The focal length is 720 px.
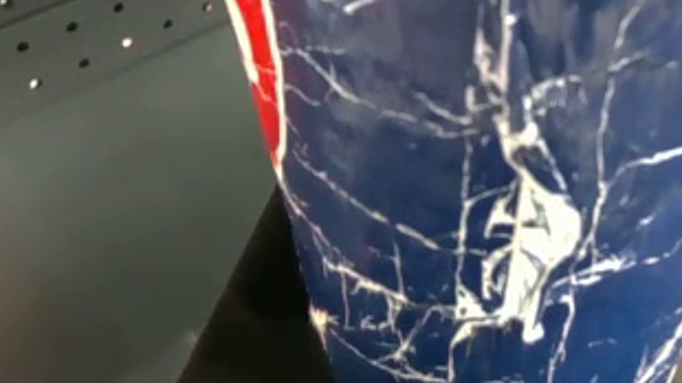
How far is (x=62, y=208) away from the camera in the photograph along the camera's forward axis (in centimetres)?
33.8

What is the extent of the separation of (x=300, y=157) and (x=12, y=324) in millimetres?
281

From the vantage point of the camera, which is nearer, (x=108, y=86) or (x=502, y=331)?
(x=502, y=331)

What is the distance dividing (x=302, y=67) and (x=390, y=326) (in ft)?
0.082

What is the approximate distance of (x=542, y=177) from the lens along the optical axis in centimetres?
5.0

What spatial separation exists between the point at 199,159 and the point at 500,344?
314mm

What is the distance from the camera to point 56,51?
0.353 metres

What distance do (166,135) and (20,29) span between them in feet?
0.260

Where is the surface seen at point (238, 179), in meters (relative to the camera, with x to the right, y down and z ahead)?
(-0.049, -0.006, 0.358)

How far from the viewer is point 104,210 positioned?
0.339 metres

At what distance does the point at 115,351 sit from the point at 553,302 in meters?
0.271

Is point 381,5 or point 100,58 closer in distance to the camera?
point 381,5

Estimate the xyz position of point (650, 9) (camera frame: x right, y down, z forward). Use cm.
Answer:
(1.8, -1.1, 4.1)

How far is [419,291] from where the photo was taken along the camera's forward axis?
2.34 inches

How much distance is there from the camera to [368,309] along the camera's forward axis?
0.064m

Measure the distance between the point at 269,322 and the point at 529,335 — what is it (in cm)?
3.3

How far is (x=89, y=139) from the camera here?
363 millimetres

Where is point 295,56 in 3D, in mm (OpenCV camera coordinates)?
(-3, -9, 51)

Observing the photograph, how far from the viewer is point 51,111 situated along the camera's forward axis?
371 millimetres

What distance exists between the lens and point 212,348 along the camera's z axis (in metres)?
0.081

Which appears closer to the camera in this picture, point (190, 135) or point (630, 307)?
point (630, 307)
